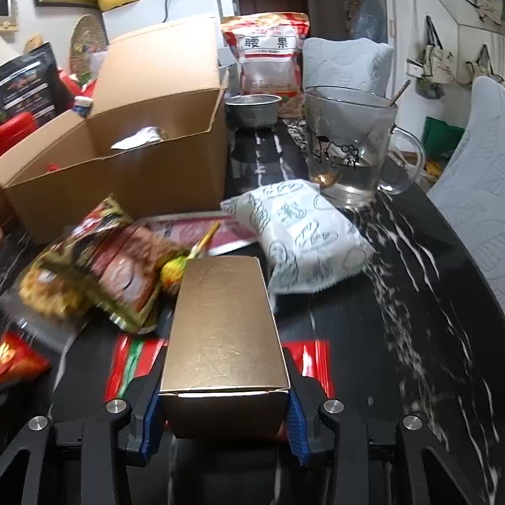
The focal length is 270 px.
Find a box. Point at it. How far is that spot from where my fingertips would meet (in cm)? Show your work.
Where the fingertips would meet: at (227, 355), depth ≈ 12.9 cm
Box: at (224, 385), depth ≈ 8.9 cm
Ahead = object depth − fingertip depth = 8.9 − 12.9 = -4.0 cm
Right of the fingertips ≈ -0.1 cm
Down from the fingertips ≈ -0.1 cm
Straight-line distance = √(ahead² + right² + down²) = √((-4.0)² + (-0.1)² + (-0.1)²) = 4.0 cm
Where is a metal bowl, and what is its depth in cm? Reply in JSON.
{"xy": [251, 111], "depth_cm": 37.8}
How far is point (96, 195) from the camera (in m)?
0.223
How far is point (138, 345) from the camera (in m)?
0.165
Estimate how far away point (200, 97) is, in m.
0.350
